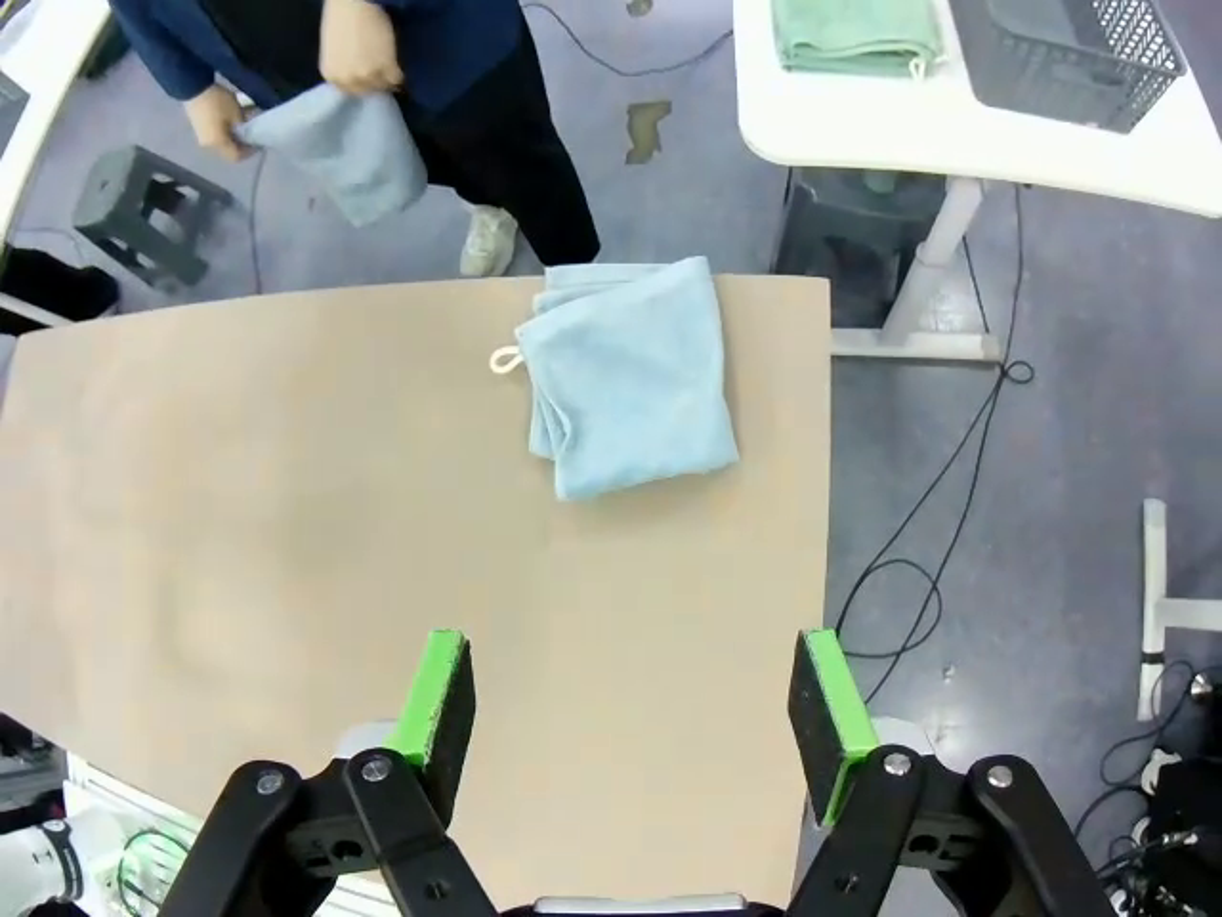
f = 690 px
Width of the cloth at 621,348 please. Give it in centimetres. 16.2 cm
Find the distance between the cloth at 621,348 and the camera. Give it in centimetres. 57.7 cm
